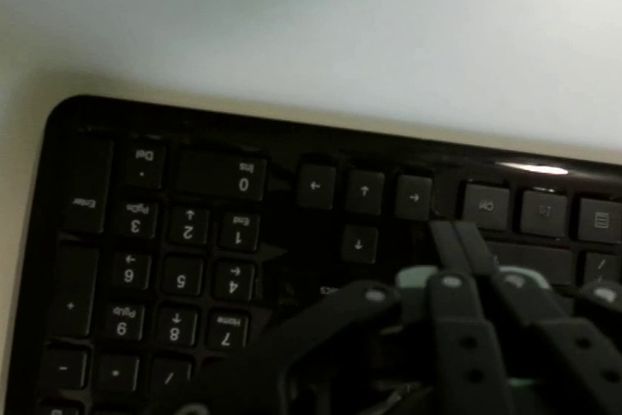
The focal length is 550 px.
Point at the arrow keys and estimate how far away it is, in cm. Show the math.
Location: (365, 192)
Edges: (363, 212), (367, 171)
Apparent size = √((367 − 363)² + (212 − 171)²) = 41 px
Physical size ≈ 1.6 cm
Distance = focal length × physical size ÷ apparent size = 550 × 1.6 ÷ 41 = 21.5 cm
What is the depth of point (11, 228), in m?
0.217
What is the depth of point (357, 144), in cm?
21.3
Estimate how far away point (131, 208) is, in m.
0.203
